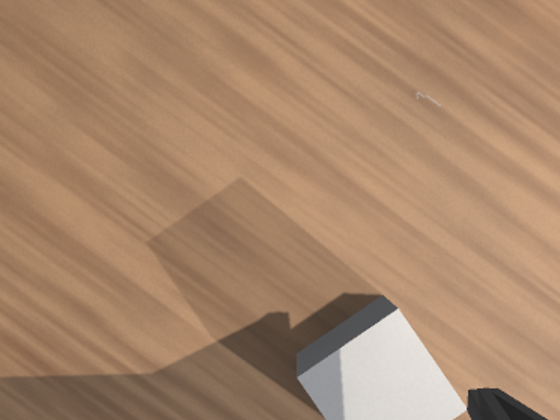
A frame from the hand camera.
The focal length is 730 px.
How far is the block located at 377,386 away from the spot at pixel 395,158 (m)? 0.075 metres
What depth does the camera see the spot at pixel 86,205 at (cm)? 23.6 centimetres
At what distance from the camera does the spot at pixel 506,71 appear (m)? 0.234 metres
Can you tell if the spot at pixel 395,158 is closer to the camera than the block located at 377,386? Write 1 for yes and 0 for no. 0
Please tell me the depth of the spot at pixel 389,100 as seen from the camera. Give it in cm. 23.5 centimetres
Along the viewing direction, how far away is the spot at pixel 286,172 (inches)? 9.3 inches
